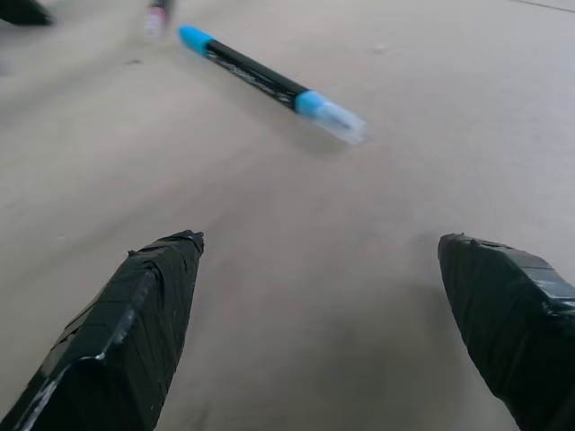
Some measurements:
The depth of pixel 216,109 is 17 cm.
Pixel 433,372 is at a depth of 8 cm.
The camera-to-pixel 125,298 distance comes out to 6 cm.
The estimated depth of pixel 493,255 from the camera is 8 cm.
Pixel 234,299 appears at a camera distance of 10 cm.
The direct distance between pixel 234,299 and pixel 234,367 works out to 2 cm.
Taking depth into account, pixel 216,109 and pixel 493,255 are 13 cm apart.
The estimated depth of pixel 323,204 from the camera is 13 cm.
